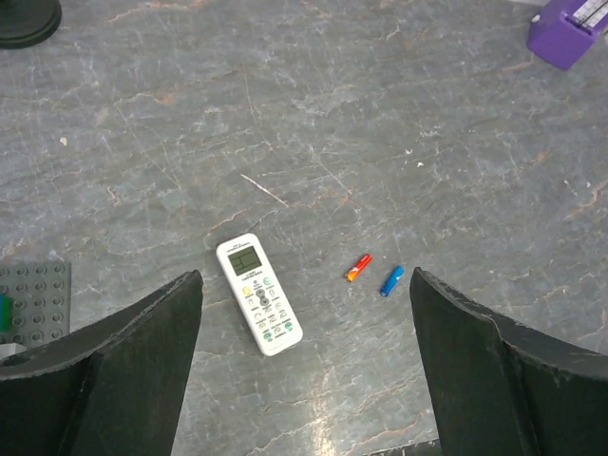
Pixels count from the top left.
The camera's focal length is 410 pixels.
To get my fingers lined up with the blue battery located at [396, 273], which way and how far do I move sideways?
0.108 m to the right
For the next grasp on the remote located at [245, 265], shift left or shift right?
left
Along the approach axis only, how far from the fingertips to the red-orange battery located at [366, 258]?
approximately 0.214 m
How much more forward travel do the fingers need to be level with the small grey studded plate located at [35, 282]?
approximately 0.135 m
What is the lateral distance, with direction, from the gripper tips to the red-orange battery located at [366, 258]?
0.069 m to the right
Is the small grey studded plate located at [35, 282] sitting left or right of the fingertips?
left
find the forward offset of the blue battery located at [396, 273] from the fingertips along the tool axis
approximately 0.204 m
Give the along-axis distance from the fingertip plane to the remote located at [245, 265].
approximately 0.176 m
